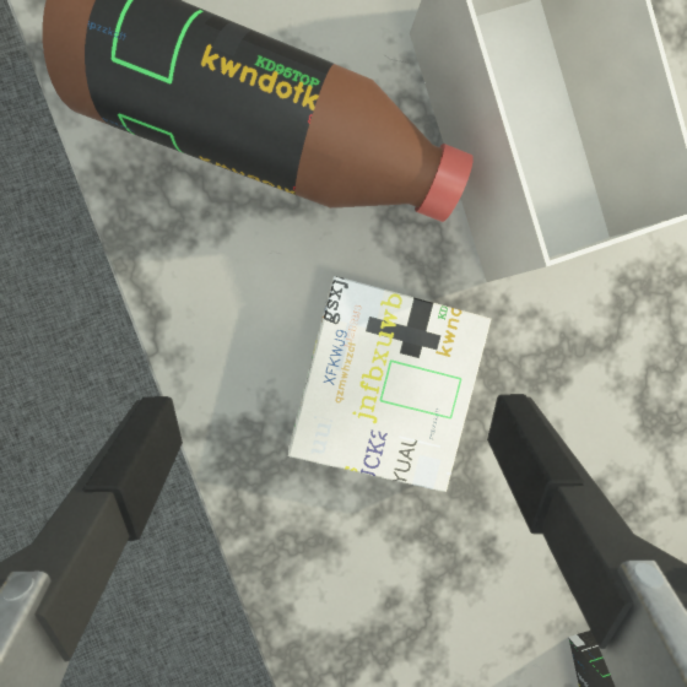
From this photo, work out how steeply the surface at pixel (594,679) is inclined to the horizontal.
90°

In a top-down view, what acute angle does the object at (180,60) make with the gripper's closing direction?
19°

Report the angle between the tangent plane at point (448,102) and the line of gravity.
0°

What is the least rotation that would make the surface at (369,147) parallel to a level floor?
29°

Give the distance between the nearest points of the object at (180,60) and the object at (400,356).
0.03 m

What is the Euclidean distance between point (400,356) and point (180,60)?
0.14 m

